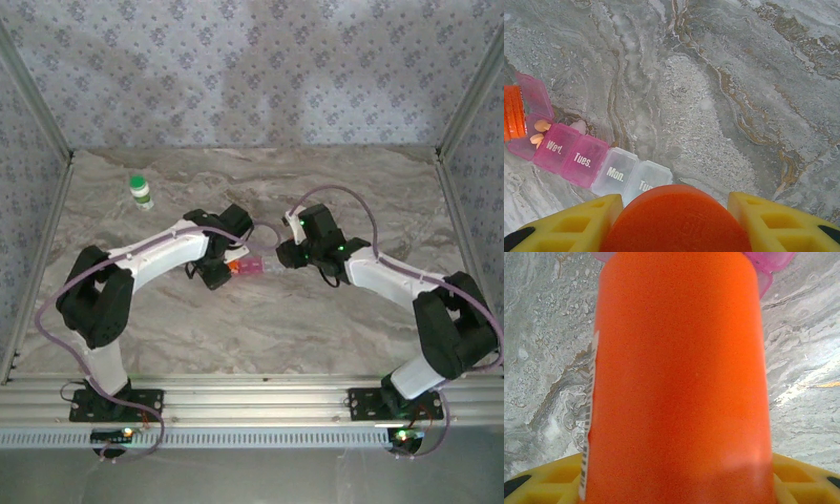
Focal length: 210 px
is the camera less than 4.4 inches away from the pill box seen at <598, 165>
A: No
B: Yes
A

is the camera less than 3 inches away from the marble table seen at <740, 78>
A: Yes
B: No
B

is the camera less than 16 inches away from the point at <746, 109>
A: Yes
B: No
A

is the camera less than 4 inches away from the point at <650, 109>
A: No
B: Yes
A

is the camera less than 4 inches away from the point at <512, 9>
A: Yes
B: No
B

is the camera less than 10 inches away from the point at <791, 192>
A: Yes
B: No
A

